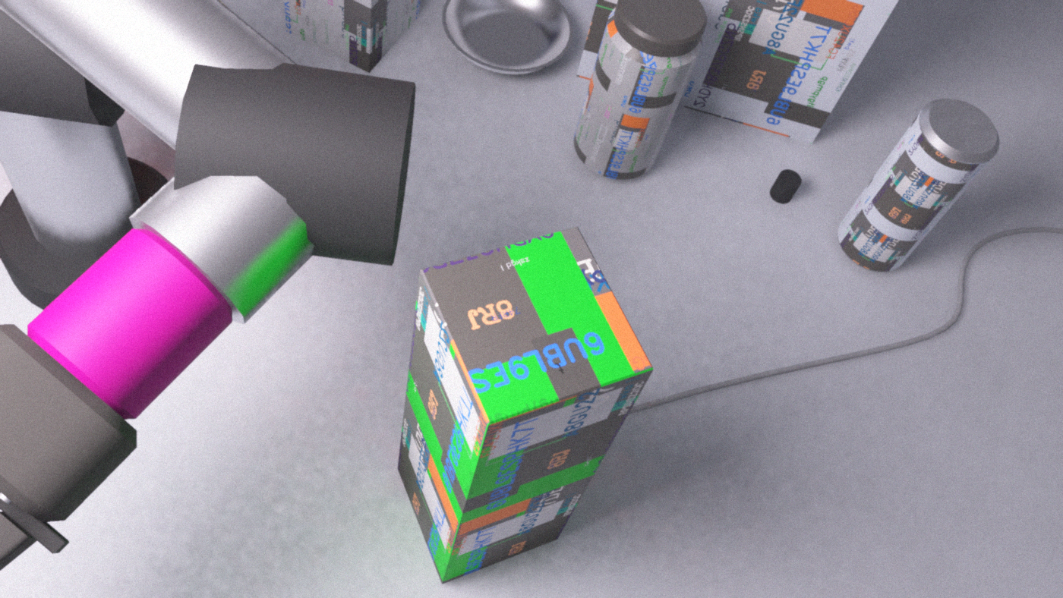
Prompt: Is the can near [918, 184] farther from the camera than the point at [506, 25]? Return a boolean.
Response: false

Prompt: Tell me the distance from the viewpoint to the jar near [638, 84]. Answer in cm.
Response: 64.8

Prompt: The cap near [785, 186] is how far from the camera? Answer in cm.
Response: 73.4

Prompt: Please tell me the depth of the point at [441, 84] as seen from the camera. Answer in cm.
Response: 75.9

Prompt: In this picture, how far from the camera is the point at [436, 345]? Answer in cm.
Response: 41.8

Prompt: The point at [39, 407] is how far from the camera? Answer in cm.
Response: 37.2

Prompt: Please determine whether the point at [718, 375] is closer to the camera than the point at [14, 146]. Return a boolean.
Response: false

